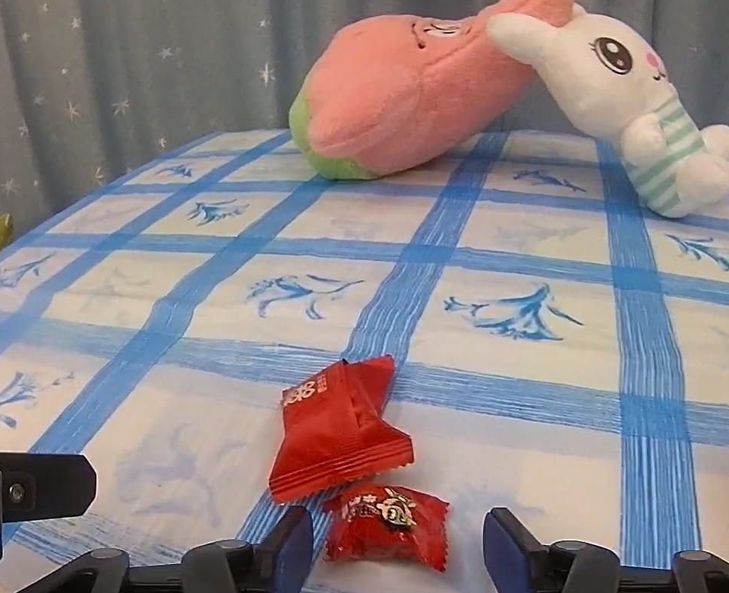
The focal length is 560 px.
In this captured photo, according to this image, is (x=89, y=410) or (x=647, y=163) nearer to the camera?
(x=89, y=410)

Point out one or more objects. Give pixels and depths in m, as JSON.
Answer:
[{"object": "white bunny", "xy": [626, 102], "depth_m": 0.316}, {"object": "larger red pack", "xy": [342, 436], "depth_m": 0.173}, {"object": "small candy", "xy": [387, 527], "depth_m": 0.148}, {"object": "pink plush", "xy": [414, 87], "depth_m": 0.373}]

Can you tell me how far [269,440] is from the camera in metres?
0.202

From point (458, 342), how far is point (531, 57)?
0.689ft

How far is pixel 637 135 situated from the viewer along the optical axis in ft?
1.055

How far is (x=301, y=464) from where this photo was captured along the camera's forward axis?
170mm

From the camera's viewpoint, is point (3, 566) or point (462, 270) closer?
point (3, 566)

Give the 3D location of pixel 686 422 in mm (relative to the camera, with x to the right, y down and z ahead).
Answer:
(121, 44, 187)

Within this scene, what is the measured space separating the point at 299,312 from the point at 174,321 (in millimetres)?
67

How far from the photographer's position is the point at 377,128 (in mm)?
366

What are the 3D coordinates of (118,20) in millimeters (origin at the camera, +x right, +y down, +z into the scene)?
(-346, -400, 683)

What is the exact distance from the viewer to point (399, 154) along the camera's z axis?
1.320ft

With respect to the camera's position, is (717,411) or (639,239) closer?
(717,411)

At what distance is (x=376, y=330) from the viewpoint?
0.836ft

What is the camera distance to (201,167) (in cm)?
53.7

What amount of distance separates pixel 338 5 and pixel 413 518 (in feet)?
2.010

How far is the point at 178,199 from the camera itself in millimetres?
454

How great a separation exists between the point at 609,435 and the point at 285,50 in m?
0.612
